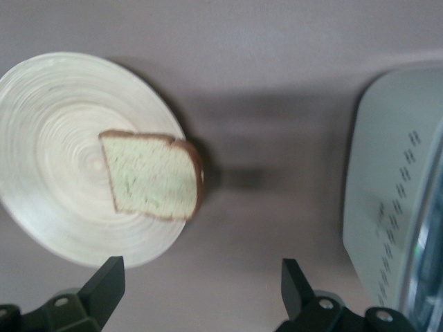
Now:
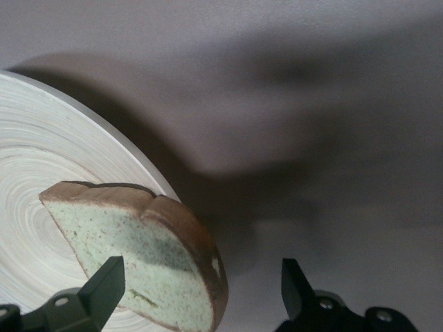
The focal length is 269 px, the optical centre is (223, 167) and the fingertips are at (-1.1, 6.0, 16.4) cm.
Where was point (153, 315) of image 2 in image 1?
[156, 213]
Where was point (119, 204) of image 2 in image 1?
[159, 138]
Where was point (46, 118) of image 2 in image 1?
[122, 89]
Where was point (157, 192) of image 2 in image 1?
[177, 138]
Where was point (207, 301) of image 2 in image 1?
[195, 192]
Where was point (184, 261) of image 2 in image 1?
[188, 170]
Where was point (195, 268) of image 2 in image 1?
[193, 173]
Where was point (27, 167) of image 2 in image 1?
[90, 118]
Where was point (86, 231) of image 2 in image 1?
[127, 157]
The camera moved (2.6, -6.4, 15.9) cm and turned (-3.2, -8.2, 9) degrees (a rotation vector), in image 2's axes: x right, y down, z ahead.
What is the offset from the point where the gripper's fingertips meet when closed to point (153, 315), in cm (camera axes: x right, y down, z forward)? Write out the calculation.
In image 1: (156, 213)
Lens distortion: small
With the camera's turn undone = (156, 213) rotated by (3.2, 8.2, -9) degrees = (203, 203)
Parallax in y = 203 - 315 = -112 px
Pixels from centre = 203 - 167 = 36 px
Depth = (focal length * move down - pixels from centre * move ahead) / parallax = (269 * (-6.4) - 36 * 15.9) / (-112) = (-1721.6 - 572.4) / (-112) = -2294 / (-112) = 20.5 cm
Right of the camera ≈ -5.4 cm
Down from the camera ≈ 11.5 cm
From the fingertips = (right, down, depth) - fingertips = (-5.4, 11.5, 20.5) - (-1.1, 6.0, 16.4) = (-4.3, 5.5, 4.1) cm
Is that point where the fingertips would close? no
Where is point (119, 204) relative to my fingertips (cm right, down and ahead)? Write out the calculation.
In image 1: (159, 138)
Lens distortion: small
With the camera's turn undone = (159, 138) rotated by (3.2, 8.2, -9) degrees = (193, 131)
Parallax in x = 193 - 119 = 74 px
Pixels from centre = 193 - 223 = -30 px
Depth = (focal length * move right - pixels from centre * move ahead) / parallax = (269 * 2.6 - (-30) * 15.9) / 74 = (699.4 - (-477)) / 74 = 1176.4 / 74 = 15.9 cm
Right of the camera = (x - centre x) * depth / focal length = (119 - 223) * 15.9 / 269 = -6.1 cm
Down from the camera = (y - centre y) * depth / focal length = (204 - 167) * 15.9 / 269 = 2.2 cm
From the fingertips = (right, down, depth) - fingertips = (-6.1, 2.2, 15.9) - (-1.1, 6.0, 16.4) = (-5.0, -3.8, -0.5) cm
Is that point where the fingertips would close? no
